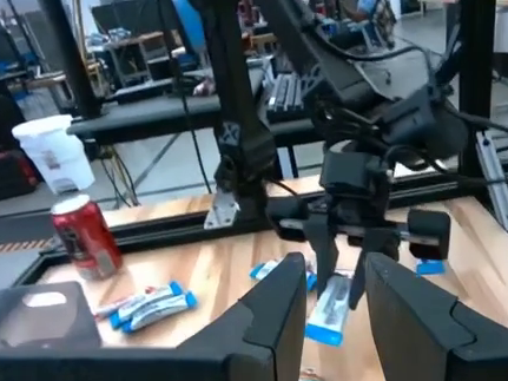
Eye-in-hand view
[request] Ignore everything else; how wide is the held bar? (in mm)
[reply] 30 millimeters
